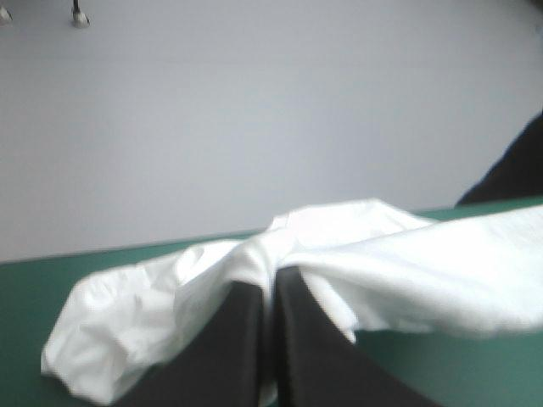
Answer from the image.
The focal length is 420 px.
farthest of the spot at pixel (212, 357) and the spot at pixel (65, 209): the spot at pixel (65, 209)
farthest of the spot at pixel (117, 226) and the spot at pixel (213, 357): the spot at pixel (117, 226)
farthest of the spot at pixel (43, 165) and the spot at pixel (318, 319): the spot at pixel (43, 165)
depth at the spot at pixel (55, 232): 1.25 m
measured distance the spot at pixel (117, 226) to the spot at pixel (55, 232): 0.17 m
